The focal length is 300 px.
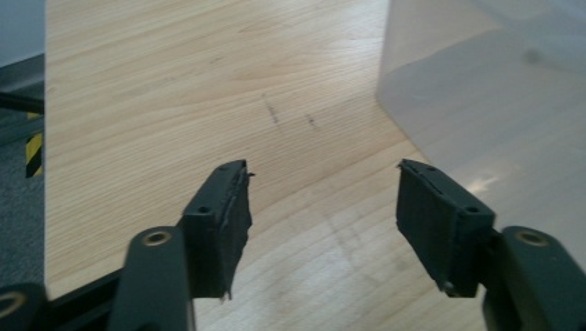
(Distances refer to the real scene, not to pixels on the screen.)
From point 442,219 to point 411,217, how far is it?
18 mm

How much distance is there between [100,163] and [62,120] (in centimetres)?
5.8

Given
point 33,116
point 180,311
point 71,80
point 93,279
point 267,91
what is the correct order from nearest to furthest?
point 180,311
point 93,279
point 267,91
point 71,80
point 33,116

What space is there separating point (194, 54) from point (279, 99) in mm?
91

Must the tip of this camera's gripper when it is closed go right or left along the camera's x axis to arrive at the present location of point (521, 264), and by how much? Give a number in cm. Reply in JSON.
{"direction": "right", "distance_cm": 3.9}

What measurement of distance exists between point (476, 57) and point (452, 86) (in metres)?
0.021

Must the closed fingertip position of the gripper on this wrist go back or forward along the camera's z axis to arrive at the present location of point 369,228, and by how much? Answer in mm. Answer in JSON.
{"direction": "forward", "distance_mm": 48}

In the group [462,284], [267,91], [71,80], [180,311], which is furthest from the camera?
[71,80]

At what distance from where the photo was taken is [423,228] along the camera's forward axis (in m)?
0.087

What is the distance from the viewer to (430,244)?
3.30 inches

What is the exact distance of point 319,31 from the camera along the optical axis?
0.247 m

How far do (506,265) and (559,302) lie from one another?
1.3cm

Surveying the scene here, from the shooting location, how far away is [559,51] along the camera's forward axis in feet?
0.297

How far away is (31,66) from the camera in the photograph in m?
1.164

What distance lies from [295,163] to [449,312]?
0.352 ft

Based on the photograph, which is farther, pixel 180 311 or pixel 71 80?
pixel 71 80

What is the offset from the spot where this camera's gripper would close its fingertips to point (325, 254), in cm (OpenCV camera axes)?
(1.1, 5.0, 4.3)

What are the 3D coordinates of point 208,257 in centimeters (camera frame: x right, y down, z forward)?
(-2.1, 2.2, 7.2)

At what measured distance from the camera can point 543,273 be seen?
0.055 metres

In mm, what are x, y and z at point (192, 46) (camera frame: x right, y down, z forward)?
(-84, -100, 251)

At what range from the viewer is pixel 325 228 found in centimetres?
15.8

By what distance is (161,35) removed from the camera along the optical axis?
0.263 m

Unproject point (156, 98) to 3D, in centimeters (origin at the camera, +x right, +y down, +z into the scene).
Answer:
(-10.1, -4.9, 22.1)

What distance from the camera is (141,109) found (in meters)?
0.217

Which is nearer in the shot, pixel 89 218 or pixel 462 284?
pixel 462 284

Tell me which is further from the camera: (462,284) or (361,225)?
(361,225)

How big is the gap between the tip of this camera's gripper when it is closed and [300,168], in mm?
72
